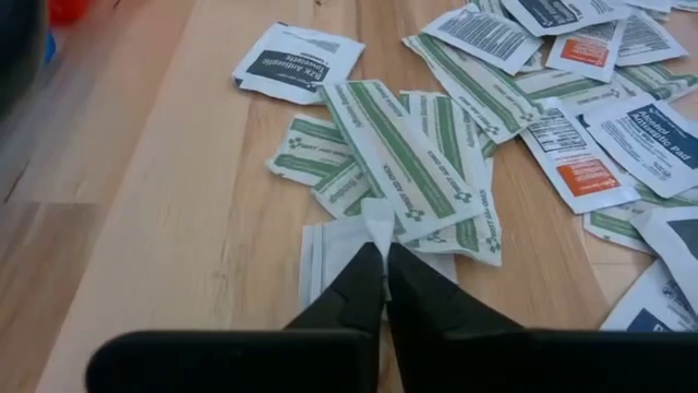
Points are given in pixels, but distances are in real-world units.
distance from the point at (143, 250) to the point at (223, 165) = 43 mm.
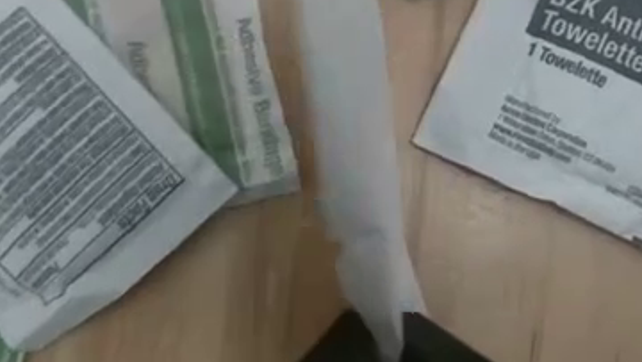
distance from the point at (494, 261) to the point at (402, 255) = 17 mm.
